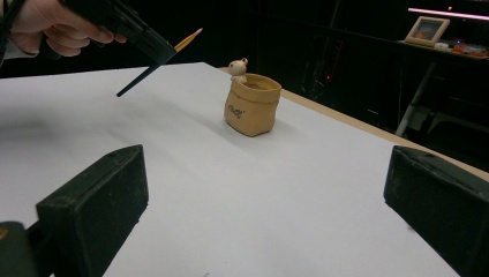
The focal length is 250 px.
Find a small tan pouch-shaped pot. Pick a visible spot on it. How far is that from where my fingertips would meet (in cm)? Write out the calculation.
Where the fingertips would meet: pixel (263, 152), depth ≈ 11.2 cm
Small tan pouch-shaped pot: pixel (254, 96), depth ≈ 35.6 cm
Forward = object depth − fingertip depth = 35.6 − 11.2 = 24.4 cm
Right of the fingertips ≈ 0.6 cm
Down from the fingertips ≈ -6.6 cm
Distance = √(forward² + right² + down²) = √(24.4² + 0.6² + (-6.6)²) = 25.3 cm
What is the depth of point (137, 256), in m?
0.199
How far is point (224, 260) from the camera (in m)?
0.205
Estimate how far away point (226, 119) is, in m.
0.409
